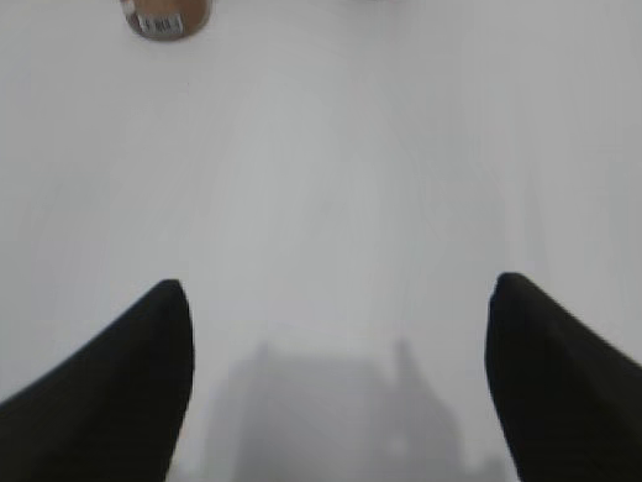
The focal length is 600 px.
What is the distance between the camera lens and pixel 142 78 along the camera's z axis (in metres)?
0.381

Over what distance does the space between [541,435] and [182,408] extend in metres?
0.063

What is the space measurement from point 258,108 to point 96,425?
0.304 meters

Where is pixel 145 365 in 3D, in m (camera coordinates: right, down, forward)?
(-0.027, 0.019, 0.096)

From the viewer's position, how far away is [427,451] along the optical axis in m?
0.265

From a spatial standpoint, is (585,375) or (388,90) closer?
(585,375)

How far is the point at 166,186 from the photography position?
0.339 m

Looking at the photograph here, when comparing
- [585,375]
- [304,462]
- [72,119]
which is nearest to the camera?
[585,375]

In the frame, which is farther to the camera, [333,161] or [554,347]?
[333,161]

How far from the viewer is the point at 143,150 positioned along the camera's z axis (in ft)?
1.156

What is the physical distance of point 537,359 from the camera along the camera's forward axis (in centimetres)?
9.7

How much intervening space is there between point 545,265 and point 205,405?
0.177m

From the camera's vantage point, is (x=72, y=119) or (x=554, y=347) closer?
(x=554, y=347)

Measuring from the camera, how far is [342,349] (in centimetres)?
28.9

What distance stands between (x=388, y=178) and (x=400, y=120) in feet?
0.142

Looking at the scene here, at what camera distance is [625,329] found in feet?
0.941

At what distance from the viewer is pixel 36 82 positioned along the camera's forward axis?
0.383 metres

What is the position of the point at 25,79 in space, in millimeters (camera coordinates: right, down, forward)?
(-184, -101, 384)

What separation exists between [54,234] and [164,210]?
5.6 centimetres

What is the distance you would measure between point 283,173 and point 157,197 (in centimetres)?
7.0

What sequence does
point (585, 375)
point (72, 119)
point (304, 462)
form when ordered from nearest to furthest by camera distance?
point (585, 375) < point (304, 462) < point (72, 119)

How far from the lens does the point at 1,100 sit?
0.377 m

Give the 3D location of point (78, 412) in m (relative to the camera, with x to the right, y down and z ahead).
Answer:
(-0.030, 0.021, 0.078)
